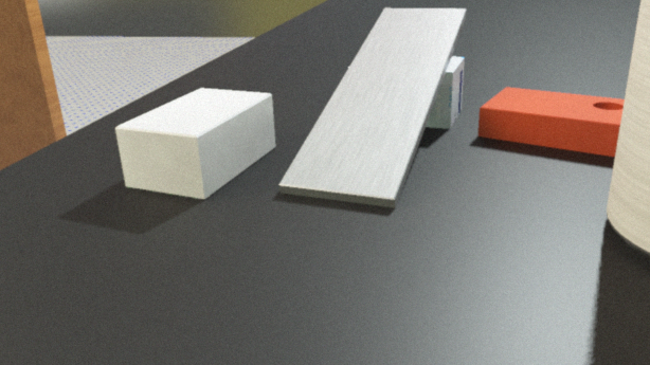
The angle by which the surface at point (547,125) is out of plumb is 0 degrees.
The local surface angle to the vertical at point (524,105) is 90 degrees.
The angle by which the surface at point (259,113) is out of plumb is 0 degrees.
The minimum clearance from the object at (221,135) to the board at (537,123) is 4 inches.
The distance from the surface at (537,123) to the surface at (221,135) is 6 inches.
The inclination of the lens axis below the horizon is 24 degrees.
